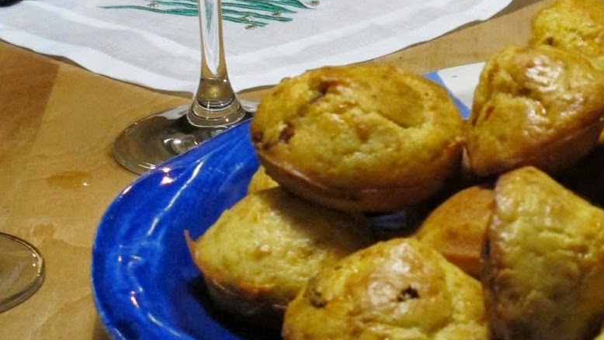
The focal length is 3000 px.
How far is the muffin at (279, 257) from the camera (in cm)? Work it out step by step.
Edge pixels: (223, 310), (335, 212)
True span ≈ 4.3 cm
Span in the image = sqrt((335 - 223)^2 + (310 - 212)^2) = 149 px
Depth = focal length * true span / span in the image = 3000 * 4.3 / 149 = 86.6 cm
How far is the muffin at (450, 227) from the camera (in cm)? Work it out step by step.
Edge pixels: (478, 186), (478, 279)
True span ≈ 2.6 cm
Span in the image = 279 - 186 = 93 px
Depth = focal length * true span / span in the image = 3000 * 2.6 / 93 = 83.9 cm
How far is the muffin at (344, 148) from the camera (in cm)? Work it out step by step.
Edge pixels: (251, 138), (464, 138)
True span ≈ 6.1 cm
Span in the image = 464 - 251 = 213 px
Depth = focal length * true span / span in the image = 3000 * 6.1 / 213 = 85.9 cm
